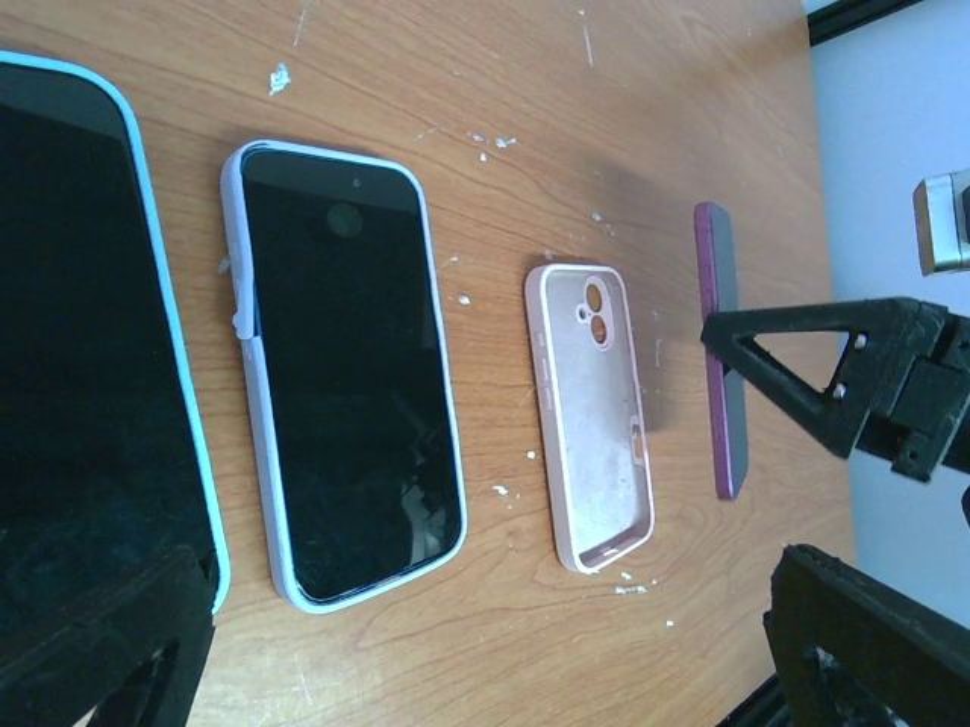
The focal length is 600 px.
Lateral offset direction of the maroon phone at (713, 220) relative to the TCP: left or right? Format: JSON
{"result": "right"}
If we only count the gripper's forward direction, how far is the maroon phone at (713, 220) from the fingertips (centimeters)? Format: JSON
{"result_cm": 22.0}
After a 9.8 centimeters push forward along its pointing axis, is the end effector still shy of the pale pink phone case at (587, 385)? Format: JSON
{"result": true}
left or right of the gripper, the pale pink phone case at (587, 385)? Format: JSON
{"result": "right"}
